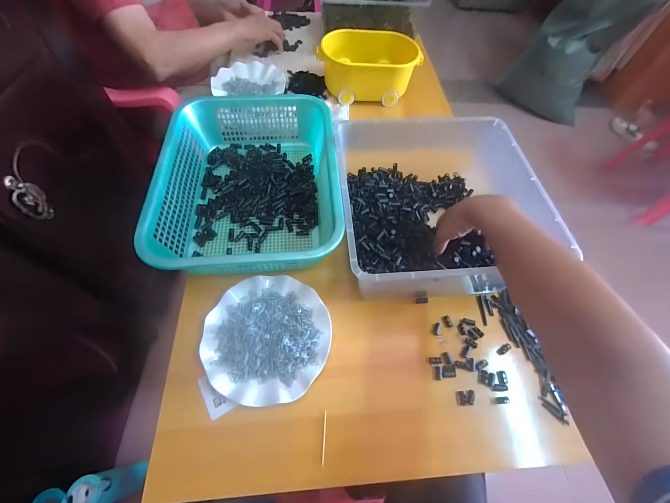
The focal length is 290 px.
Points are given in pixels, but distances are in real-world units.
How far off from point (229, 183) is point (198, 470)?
0.476 meters

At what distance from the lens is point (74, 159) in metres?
0.598

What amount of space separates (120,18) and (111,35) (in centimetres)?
5.7

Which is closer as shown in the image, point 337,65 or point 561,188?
point 337,65

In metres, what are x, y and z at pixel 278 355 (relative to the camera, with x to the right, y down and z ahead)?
(-0.080, 0.148, 0.411)

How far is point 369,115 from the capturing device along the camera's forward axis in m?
0.763

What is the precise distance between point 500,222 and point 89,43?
977mm

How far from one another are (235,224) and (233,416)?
31.3 centimetres

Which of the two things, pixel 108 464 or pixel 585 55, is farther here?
pixel 585 55

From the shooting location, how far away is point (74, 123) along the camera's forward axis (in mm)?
589

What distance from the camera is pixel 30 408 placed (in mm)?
613

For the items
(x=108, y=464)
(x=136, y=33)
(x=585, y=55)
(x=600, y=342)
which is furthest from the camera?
(x=585, y=55)

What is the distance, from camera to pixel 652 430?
0.619 feet

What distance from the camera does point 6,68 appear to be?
0.445 metres

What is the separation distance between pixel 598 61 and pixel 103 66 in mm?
2059

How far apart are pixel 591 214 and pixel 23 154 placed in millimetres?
2248

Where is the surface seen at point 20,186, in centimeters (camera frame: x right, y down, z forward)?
(-49.9, -10.3, 45.9)

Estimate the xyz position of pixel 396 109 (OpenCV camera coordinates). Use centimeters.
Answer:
(16.0, -37.3, 76.0)

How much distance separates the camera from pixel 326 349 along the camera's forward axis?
16.53 inches

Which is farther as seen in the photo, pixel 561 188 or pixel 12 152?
pixel 561 188

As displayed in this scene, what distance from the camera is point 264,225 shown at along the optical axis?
53.9 cm

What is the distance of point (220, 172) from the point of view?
0.606 metres

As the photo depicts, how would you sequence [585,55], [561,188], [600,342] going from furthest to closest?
1. [561,188]
2. [585,55]
3. [600,342]
